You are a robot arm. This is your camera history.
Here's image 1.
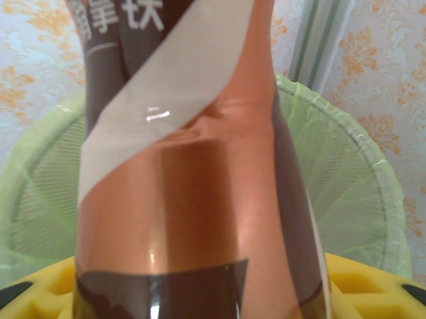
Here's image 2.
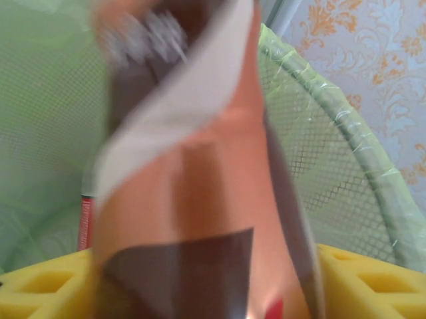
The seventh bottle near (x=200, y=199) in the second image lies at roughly 2.3 inches from the camera.
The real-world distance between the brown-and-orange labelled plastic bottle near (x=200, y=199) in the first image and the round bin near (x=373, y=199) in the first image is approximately 6.6 inches.
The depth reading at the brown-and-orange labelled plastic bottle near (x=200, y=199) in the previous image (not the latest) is 2.1 inches.
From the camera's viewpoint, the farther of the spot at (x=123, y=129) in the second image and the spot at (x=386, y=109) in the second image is the spot at (x=386, y=109) in the second image.
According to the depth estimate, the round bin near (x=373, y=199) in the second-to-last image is 6.9 inches from the camera.
